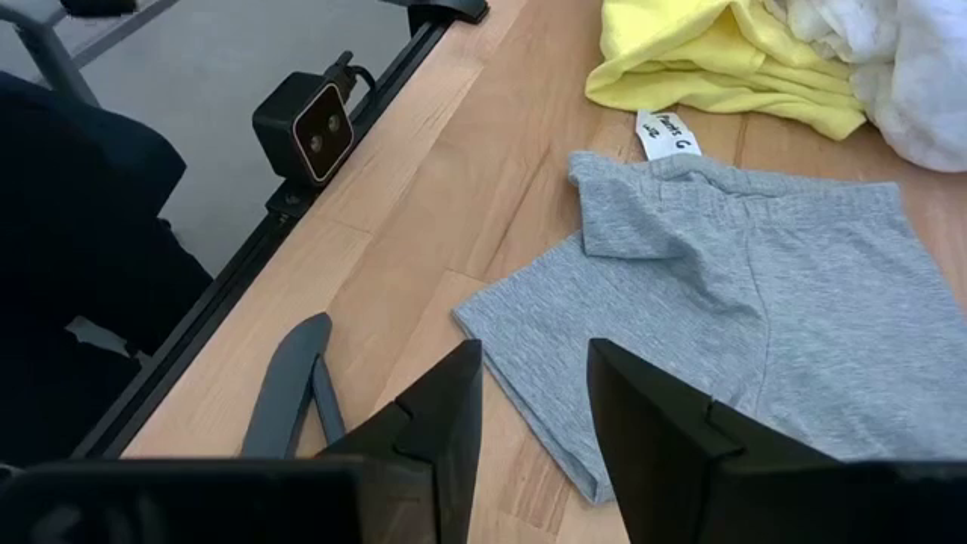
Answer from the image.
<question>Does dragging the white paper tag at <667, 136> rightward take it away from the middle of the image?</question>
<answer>Yes</answer>
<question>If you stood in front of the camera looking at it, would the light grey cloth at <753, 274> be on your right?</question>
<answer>No</answer>
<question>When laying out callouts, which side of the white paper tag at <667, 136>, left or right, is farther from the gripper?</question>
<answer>Right</answer>
